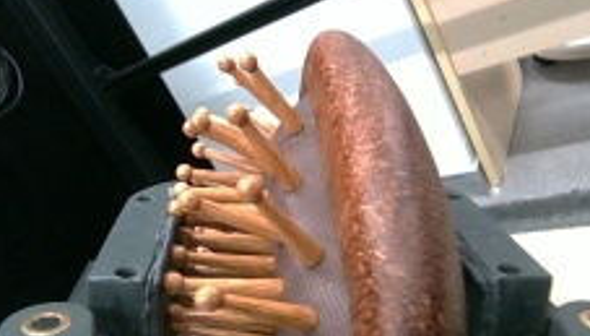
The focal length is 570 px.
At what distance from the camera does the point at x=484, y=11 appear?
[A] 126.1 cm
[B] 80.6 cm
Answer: [A]
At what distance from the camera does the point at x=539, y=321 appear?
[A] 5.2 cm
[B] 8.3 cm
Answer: [B]
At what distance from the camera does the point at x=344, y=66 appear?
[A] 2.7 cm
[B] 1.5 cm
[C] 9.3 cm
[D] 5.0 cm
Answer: [C]
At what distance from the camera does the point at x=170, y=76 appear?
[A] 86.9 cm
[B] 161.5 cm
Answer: [B]
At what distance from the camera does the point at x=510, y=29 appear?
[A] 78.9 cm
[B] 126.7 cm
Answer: [B]
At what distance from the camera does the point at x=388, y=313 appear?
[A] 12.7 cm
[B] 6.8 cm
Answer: [B]
